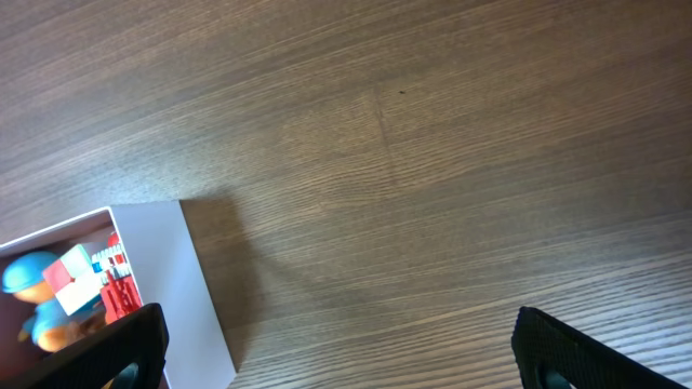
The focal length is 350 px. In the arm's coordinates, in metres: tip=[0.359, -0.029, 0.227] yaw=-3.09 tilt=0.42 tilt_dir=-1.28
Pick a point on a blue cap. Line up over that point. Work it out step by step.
Blue cap: at (23, 276)
Going straight down, the gripper lands at: (371, 225)
Error right in the image ≈ -0.326 m
Error up in the image ≈ -0.050 m
Image right, in the arm's axes = (cos(yaw), sin(yaw)) = (cos(-3.09), sin(-3.09)) = (-0.999, -0.052)
Image up, in the arm's axes = (-sin(yaw), cos(yaw)) = (0.052, -0.999)
Move = error right · image right + error up · image up = -0.326 · (-0.999, -0.052) + (-0.050) · (0.052, -0.999) = (0.323, 0.067) m
Target = tip + move = (0.359, -0.029) + (0.323, 0.067) = (0.682, 0.038) m
Distance to move = √(0.323² + 0.067²) = 0.330 m
Lined up before the move (within 0.02 m)? 0.330 ≥ 0.02, so no
